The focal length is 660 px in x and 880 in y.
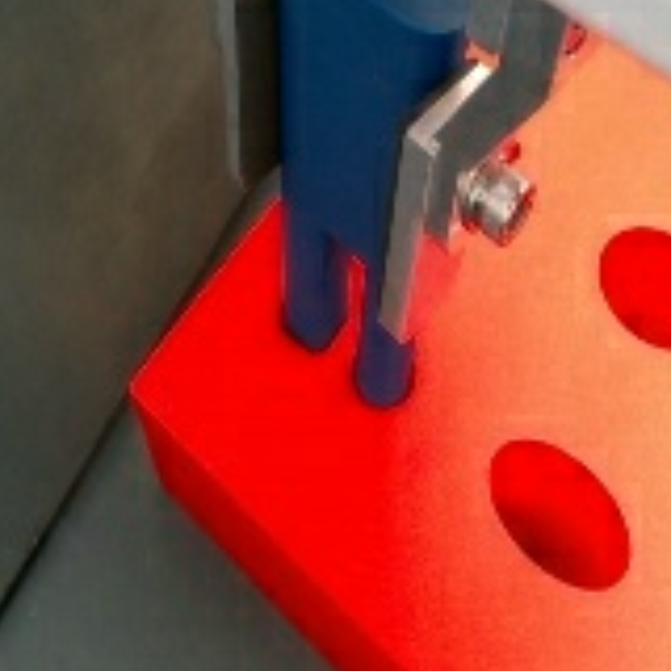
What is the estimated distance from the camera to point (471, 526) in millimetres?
170

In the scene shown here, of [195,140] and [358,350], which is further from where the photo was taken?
[195,140]

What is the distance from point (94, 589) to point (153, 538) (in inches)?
0.86

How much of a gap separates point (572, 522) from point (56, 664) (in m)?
0.157

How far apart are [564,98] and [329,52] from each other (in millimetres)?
141

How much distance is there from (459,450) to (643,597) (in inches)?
2.01

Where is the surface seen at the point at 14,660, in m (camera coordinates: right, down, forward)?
(-0.099, 0.076, 0.195)

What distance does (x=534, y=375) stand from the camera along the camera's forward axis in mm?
190

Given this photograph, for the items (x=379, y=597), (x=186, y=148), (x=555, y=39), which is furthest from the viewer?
(x=186, y=148)

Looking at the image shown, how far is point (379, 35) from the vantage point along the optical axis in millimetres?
118

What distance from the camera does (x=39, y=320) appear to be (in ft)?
0.687

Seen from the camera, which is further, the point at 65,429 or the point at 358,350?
the point at 65,429

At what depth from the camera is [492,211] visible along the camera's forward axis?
4.39 inches

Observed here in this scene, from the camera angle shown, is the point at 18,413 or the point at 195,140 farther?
the point at 195,140

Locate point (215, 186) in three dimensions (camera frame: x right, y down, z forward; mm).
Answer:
(-48, -44, 260)

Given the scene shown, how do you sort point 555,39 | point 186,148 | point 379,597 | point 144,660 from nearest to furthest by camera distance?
point 555,39 < point 379,597 < point 144,660 < point 186,148

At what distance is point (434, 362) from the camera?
191 millimetres

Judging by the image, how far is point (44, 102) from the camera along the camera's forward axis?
21.3 cm

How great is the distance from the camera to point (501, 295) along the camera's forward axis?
202mm

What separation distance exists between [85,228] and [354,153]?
12.4cm

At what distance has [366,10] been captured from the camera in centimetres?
11.8

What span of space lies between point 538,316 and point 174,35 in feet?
0.510

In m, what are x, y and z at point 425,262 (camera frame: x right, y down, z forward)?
(0.017, -0.010, 0.126)
